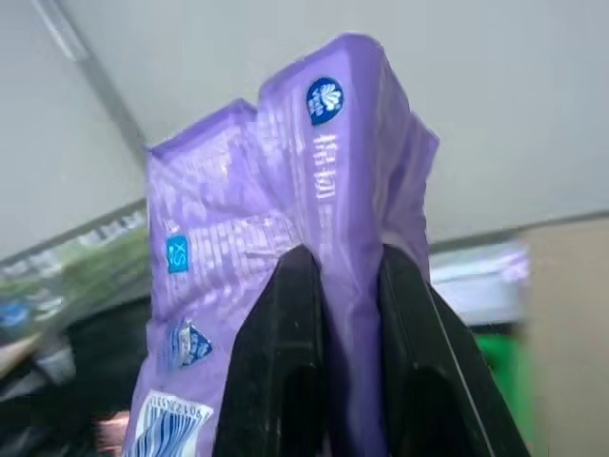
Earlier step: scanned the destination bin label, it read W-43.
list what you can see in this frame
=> A purple plastic packet with a barcode, two black gripper fingers, a pale wall or panel behind, and some blurry items including something green and a tan surface.
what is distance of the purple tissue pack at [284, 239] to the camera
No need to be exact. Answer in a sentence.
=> The purple tissue pack at [284, 239] lies at roughly 4in from the camera.
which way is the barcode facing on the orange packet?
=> The packet is purple, not orange, and its barcode faces the camera near the bottom left.
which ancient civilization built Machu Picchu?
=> The Inca
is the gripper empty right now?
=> No, it's holding a packet.
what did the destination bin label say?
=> W-43
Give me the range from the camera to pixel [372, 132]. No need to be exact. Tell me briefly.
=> Looking through the camera, pixel [372, 132] is about 3in away.
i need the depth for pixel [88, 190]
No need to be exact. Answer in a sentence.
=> From the look of it, pixel [88, 190] is 35in from the camera.
